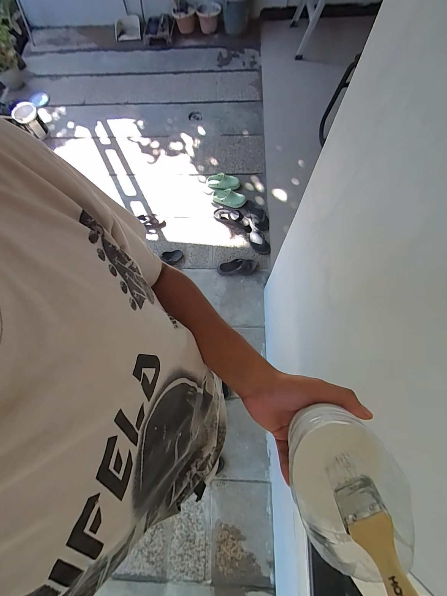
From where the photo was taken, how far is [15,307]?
144 millimetres

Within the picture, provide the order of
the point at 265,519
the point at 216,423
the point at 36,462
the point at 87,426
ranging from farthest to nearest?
the point at 265,519
the point at 216,423
the point at 87,426
the point at 36,462

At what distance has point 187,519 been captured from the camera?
1.264 metres

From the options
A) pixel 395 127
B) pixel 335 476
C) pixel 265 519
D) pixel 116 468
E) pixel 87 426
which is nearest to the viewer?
pixel 87 426

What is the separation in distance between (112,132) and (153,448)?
2.656m

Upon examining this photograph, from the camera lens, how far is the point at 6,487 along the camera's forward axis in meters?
0.126

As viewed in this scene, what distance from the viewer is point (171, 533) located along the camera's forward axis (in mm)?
1244

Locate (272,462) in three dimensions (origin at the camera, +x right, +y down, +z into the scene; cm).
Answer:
(25.4, 87.0, 133.8)

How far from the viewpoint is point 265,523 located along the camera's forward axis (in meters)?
1.263

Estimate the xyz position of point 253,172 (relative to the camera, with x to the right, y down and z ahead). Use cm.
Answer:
(23.2, -100.6, 203.2)

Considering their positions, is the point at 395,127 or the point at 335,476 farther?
the point at 395,127

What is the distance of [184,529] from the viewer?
49.31 inches

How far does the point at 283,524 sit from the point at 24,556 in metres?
1.518

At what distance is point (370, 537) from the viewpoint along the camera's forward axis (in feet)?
0.567

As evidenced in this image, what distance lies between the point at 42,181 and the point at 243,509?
162.2 cm

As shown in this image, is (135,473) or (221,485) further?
(221,485)

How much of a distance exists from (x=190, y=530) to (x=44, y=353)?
157.7cm

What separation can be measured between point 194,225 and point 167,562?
1923mm

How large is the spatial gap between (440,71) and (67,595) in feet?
2.193

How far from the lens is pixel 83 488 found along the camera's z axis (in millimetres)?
162

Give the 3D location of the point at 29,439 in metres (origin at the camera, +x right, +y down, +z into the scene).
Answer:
(-0.110, 0.080, 0.137)

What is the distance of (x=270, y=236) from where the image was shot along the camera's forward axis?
5.943 ft

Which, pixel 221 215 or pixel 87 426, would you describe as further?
pixel 221 215
